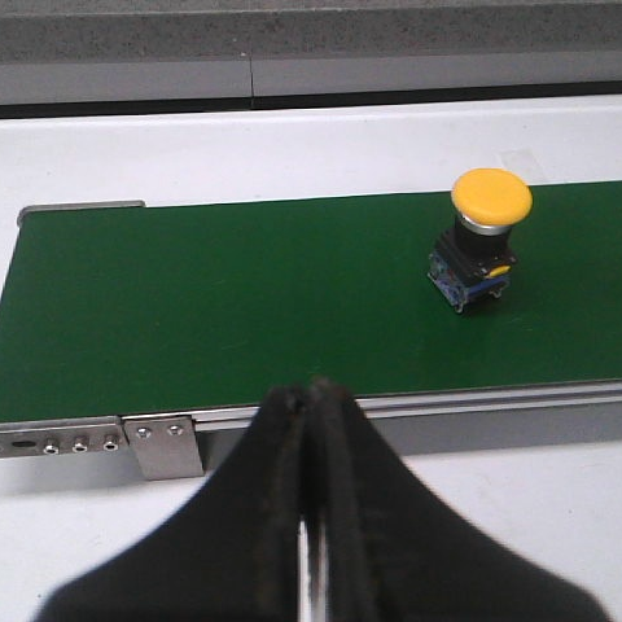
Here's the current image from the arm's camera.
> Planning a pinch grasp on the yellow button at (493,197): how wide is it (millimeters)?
38 mm
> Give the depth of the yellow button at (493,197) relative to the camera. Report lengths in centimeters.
32.0 cm
